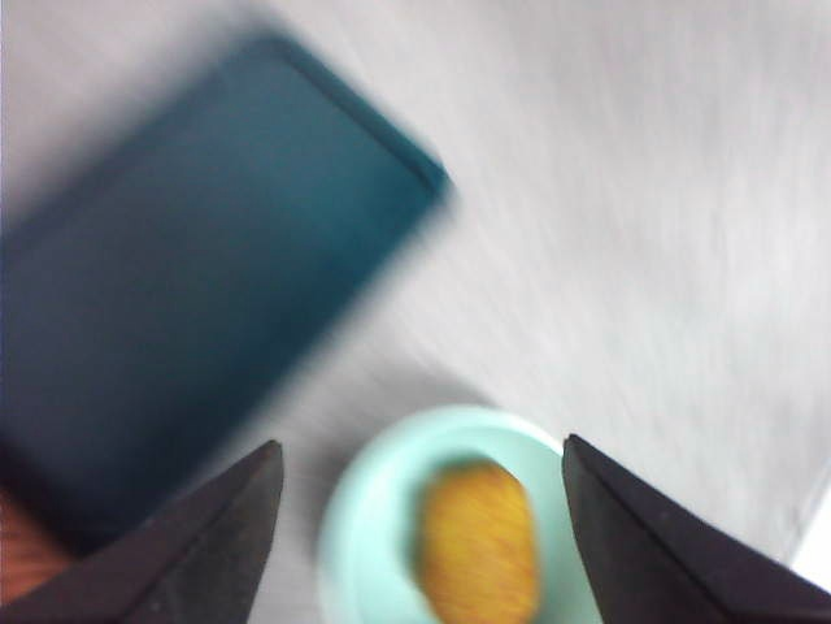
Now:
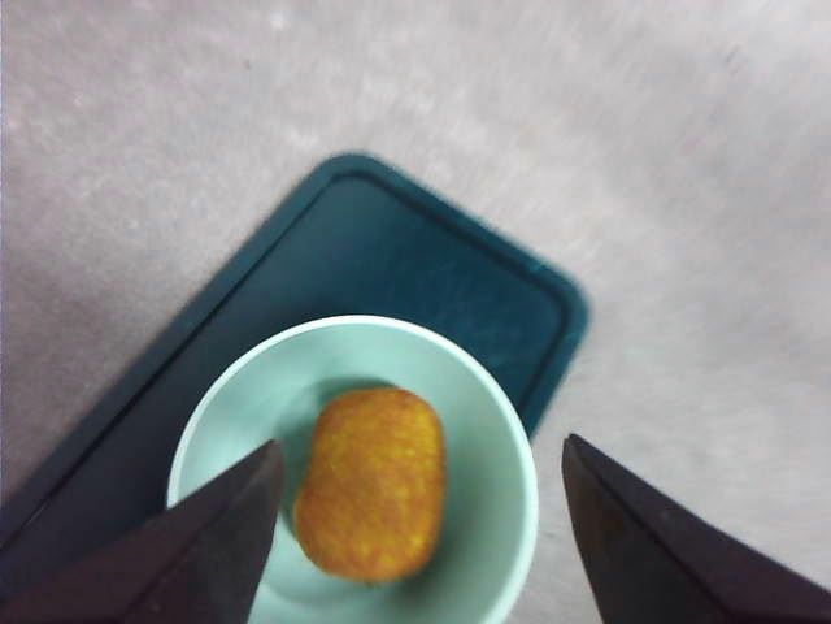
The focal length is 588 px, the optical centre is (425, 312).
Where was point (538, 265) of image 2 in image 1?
[412, 140]
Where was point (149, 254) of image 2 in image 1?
[60, 77]
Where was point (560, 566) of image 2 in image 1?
[366, 390]
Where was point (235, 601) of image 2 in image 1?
on the gripper
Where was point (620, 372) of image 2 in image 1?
[467, 246]
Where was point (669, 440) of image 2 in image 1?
[495, 309]
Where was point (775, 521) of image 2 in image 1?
[573, 391]
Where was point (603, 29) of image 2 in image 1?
out of view
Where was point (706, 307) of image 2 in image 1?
[569, 203]
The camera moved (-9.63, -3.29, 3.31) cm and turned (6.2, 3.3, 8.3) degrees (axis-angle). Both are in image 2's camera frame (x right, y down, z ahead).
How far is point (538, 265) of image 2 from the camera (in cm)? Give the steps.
Same point in image 1: (412, 140)
Lens distortion: small
With the camera's turn undone = (412, 140) rotated by (-6.2, -3.3, -8.3) degrees = (359, 212)
Disparity in x = 359 - 538 = -179 px
Pixels from centre = 359 - 425 = -66 px
Depth = (focal length * move right - pixels from centre * move ahead) / disparity = (588 * (-9.63) - (-66) * 3.31) / (-179) = (-5662.44 - (-218.46)) / (-179) = -5443.98 / (-179) = 30.4 cm
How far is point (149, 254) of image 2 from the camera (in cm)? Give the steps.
Same point in image 1: (60, 77)
Lens distortion: small
With the camera's turn undone = (60, 77) rotated by (-6.2, -3.3, -8.3) degrees = (-2, 197)
Disparity in x = -2 - 149 = -151 px
Pixels from centre = -2 - 425 = -427 px
Depth = (focal length * move right - pixels from centre * move ahead) / disparity = (588 * (-9.63) - (-427) * 3.31) / (-151) = (-5662.44 - (-1413.37)) / (-151) = -4249.07 / (-151) = 28.1 cm
